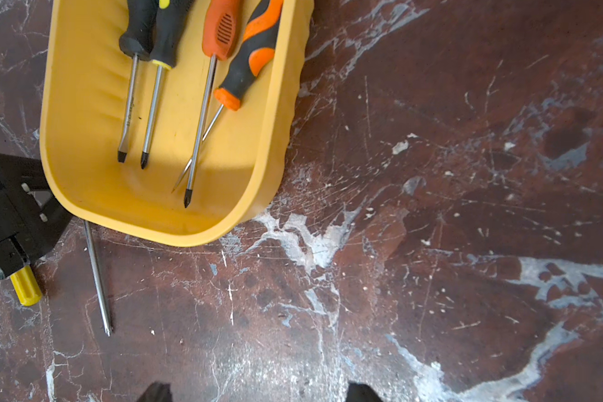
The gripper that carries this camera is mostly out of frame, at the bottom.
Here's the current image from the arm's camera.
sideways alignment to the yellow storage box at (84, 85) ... left by 12.4 centimeters
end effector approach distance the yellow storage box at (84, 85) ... 17.4 centimeters
